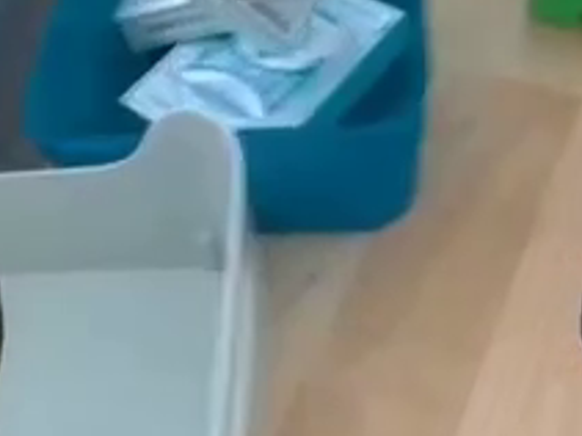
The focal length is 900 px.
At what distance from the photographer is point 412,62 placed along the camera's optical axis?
0.306m

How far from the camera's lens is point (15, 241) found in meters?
0.302

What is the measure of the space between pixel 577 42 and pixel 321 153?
0.423 feet

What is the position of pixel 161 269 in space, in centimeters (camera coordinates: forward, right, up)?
(30.9, -4.5, -1.7)

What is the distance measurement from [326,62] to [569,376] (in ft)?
0.432

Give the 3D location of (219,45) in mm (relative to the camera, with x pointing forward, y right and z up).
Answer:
(335, -28, 66)

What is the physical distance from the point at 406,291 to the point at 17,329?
5.25 inches

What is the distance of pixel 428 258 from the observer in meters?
0.300

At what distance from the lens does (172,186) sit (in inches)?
10.64

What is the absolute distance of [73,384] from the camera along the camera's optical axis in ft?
0.964

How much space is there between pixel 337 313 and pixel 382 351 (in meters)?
0.019

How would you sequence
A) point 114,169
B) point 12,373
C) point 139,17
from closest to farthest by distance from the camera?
1. point 114,169
2. point 12,373
3. point 139,17

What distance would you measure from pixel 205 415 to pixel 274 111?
0.348 ft

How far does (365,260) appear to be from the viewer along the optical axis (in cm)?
30.4

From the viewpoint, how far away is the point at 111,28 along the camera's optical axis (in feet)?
1.105

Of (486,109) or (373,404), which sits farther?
(486,109)

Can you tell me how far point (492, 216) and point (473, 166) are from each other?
2.1cm

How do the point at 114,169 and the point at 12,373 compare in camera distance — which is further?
the point at 12,373

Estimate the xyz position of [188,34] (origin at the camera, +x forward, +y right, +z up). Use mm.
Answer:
(337, -40, 71)

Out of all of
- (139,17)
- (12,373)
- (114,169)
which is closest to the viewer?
(114,169)

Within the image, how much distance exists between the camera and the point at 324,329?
0.962 ft

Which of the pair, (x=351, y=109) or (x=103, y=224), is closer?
(x=103, y=224)

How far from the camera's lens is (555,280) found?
0.290m
